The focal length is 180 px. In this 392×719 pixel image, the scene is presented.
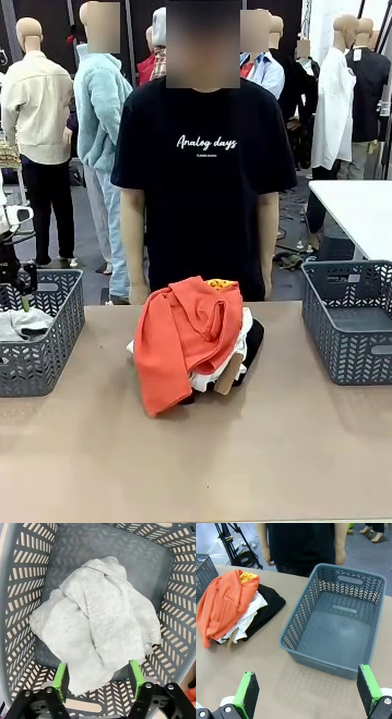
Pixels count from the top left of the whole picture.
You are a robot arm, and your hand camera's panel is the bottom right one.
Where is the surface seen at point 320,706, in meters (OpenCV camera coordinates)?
(0.068, 0.231, 0.450)

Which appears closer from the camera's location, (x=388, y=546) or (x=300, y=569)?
(x=300, y=569)

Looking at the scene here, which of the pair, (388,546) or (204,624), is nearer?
(204,624)

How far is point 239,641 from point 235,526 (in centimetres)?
139.7

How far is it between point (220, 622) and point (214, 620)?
0.157 ft

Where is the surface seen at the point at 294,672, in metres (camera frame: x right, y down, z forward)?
(0.000, 0.150, 0.515)

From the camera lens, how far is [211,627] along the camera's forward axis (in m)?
0.540

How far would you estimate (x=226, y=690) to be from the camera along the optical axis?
52.4cm

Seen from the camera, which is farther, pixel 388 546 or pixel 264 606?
pixel 388 546

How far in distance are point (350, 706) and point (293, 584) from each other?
483 millimetres

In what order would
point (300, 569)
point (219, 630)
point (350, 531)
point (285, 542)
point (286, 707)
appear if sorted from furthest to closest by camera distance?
1. point (350, 531)
2. point (300, 569)
3. point (285, 542)
4. point (219, 630)
5. point (286, 707)

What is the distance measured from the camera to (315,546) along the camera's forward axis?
0.748 meters

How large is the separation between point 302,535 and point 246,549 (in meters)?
1.983

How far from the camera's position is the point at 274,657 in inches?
21.67

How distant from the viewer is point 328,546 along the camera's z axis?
77.5cm

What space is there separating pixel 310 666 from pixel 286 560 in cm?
56.8

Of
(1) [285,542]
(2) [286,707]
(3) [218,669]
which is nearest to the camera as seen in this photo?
(2) [286,707]

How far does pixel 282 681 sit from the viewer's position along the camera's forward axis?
507mm

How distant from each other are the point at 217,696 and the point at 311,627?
384mm

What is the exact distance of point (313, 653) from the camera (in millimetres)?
530

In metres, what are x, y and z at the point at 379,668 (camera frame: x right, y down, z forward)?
(0.244, 0.137, 0.467)

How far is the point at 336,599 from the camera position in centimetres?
61.4

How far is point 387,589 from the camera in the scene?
5.417 feet
